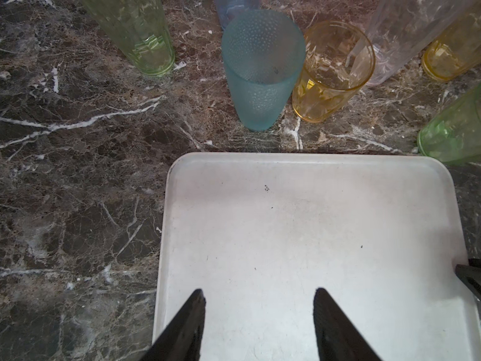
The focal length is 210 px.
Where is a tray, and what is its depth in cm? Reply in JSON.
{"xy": [277, 226], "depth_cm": 27.3}
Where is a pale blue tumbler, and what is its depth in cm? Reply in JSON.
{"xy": [262, 38], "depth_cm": 19.9}
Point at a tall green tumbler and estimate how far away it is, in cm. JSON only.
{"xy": [131, 21], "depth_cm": 22.8}
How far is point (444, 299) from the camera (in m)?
0.264
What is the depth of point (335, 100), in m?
0.236
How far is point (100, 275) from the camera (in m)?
0.254
